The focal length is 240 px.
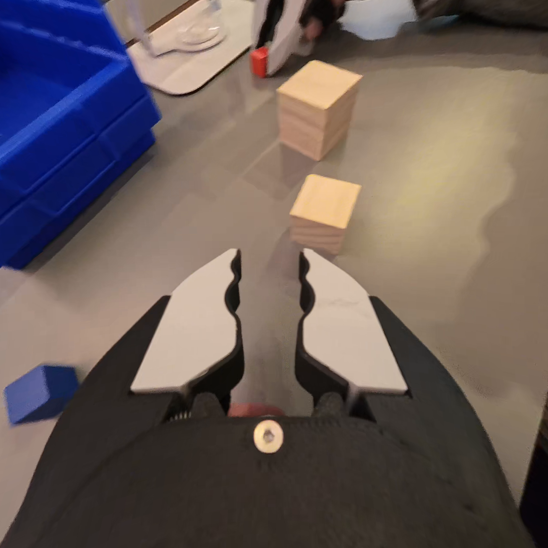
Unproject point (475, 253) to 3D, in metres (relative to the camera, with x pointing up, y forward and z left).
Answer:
(0.016, 0.184, -0.154)

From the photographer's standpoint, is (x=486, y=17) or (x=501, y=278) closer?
(x=501, y=278)

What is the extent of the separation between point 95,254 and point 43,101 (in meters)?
0.22

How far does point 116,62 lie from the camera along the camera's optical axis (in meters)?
0.19

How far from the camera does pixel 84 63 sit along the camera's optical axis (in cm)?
22.5

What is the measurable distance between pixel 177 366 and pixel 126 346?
0.02 meters

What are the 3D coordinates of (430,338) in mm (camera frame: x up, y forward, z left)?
(-44, 164, -106)

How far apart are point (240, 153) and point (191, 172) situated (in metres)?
0.05

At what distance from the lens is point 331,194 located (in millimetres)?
170

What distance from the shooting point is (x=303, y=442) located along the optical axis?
0.05 metres

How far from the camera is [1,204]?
0.549 feet

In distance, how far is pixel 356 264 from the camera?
7.46 inches

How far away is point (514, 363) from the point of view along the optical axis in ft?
0.51

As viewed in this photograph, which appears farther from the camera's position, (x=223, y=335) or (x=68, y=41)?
(x=68, y=41)

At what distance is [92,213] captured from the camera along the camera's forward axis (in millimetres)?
234

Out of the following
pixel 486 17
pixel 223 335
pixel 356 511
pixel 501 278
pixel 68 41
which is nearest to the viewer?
pixel 356 511

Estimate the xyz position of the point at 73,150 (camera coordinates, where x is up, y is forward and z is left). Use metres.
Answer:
(0.100, 0.189, 0.163)

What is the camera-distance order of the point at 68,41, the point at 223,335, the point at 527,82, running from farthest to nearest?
the point at 527,82
the point at 68,41
the point at 223,335

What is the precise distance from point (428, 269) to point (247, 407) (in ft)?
0.54

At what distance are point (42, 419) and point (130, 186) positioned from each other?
8.11 inches

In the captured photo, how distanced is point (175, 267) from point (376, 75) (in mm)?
315

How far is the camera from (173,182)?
0.790 feet

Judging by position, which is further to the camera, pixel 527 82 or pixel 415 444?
pixel 527 82
